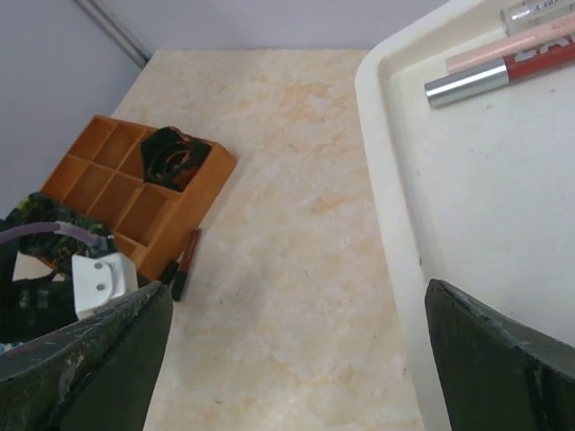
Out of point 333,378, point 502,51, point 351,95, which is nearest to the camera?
point 502,51

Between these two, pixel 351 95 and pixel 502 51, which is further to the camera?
pixel 351 95

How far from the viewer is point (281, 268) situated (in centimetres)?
54.3

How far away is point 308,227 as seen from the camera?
1.819 ft

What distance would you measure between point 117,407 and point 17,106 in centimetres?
89.6

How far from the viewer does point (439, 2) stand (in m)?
0.543

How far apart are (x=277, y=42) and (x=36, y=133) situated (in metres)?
0.487

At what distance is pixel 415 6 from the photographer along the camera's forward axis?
565 millimetres

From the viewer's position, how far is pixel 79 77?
91.9 centimetres

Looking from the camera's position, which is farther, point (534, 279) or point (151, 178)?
point (151, 178)

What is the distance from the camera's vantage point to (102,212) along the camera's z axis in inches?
27.91

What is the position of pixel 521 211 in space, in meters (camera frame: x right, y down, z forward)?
(0.102, -0.002, 0.193)

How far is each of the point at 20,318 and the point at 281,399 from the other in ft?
0.822

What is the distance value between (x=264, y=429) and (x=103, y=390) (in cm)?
39.9

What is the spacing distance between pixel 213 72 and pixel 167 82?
4.42 inches

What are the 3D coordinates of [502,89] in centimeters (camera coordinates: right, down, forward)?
(10.9, -6.4, 22.8)

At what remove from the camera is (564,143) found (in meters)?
0.198

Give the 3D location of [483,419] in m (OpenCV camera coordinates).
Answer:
(0.044, 0.046, 0.099)

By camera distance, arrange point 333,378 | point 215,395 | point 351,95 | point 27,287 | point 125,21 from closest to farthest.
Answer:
point 27,287 → point 333,378 → point 215,395 → point 351,95 → point 125,21

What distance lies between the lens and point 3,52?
2.670 feet

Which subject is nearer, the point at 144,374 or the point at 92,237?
the point at 144,374

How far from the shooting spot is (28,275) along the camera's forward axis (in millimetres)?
782

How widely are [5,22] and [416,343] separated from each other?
0.906m
